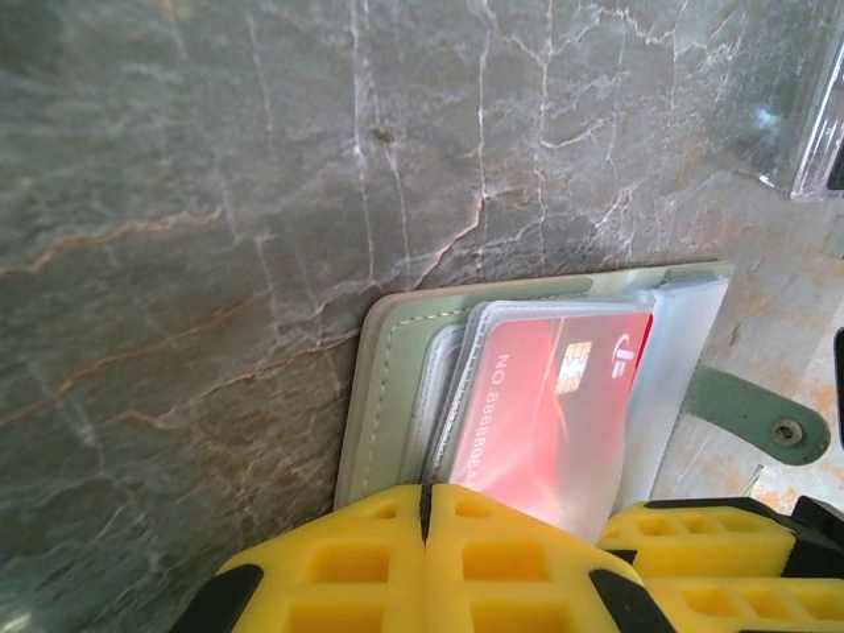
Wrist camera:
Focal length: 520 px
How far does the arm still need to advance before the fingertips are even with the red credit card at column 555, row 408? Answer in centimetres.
1.9
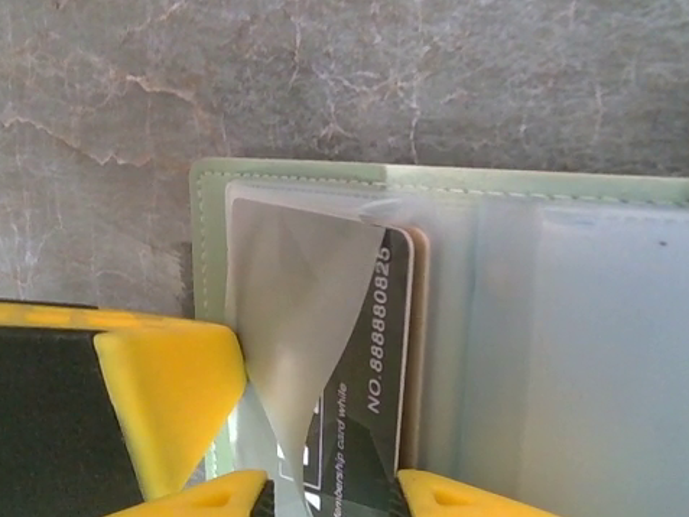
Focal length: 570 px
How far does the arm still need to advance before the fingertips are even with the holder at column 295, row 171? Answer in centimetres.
4.9
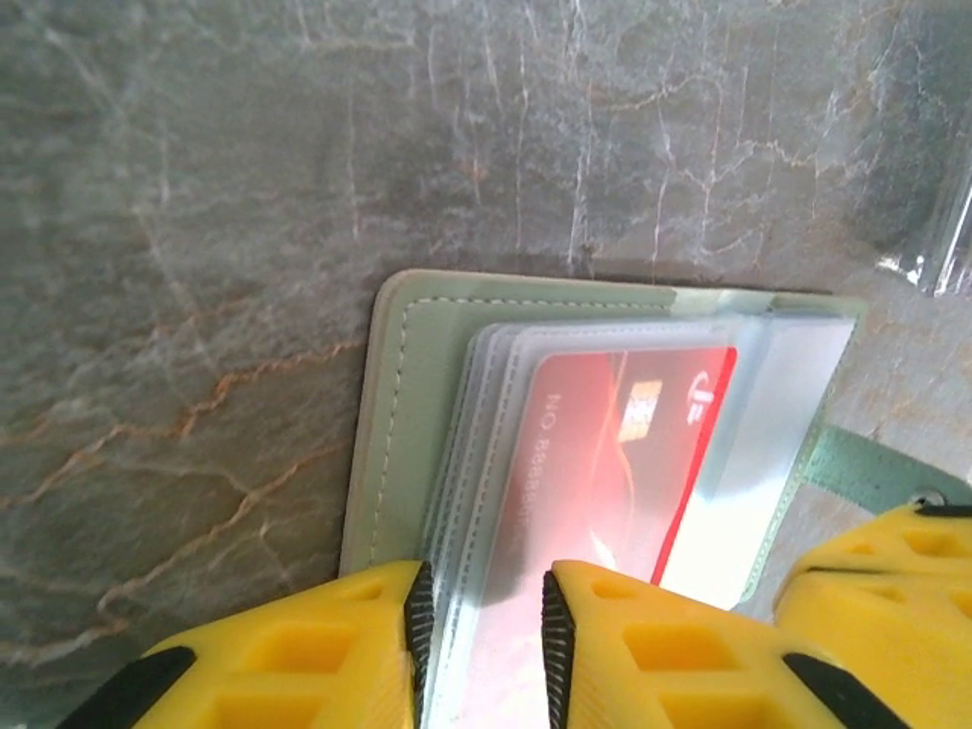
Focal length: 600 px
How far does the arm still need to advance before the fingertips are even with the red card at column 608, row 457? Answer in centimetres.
1.7
